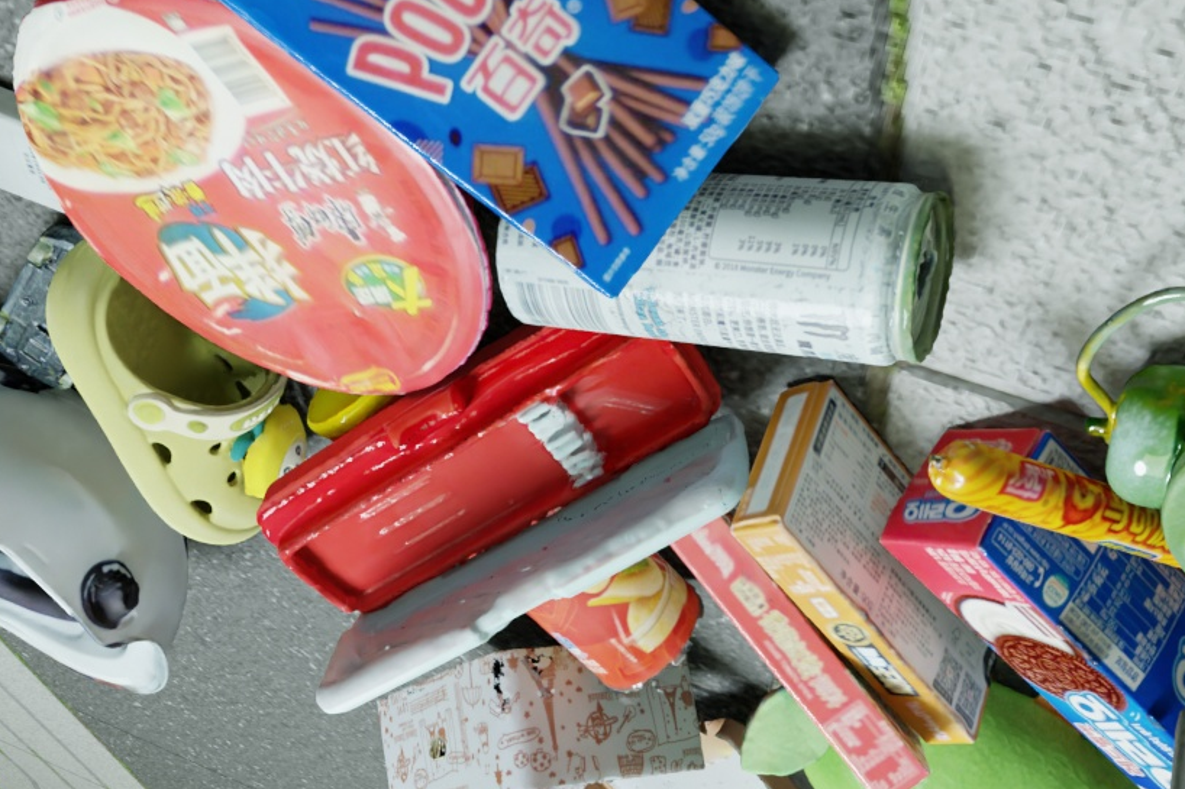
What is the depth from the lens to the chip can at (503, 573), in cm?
63.9
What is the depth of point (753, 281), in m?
0.423
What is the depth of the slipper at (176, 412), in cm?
66.5
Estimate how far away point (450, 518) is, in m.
0.484
